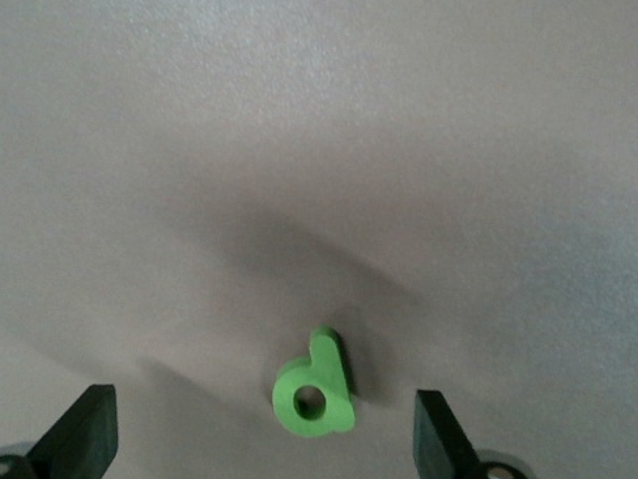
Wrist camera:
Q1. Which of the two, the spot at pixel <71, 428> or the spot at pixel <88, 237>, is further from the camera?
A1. spot at pixel <88, 237>

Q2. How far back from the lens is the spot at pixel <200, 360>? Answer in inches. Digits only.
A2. 6.5

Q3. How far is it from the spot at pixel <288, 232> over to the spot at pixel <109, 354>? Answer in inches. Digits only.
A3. 2.9

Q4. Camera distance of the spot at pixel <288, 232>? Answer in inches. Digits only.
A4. 6.1

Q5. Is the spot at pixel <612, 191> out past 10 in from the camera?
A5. no

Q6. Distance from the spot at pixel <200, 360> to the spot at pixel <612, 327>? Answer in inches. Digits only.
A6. 5.0

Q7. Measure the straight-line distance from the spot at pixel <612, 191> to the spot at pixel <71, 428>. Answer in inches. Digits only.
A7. 6.2

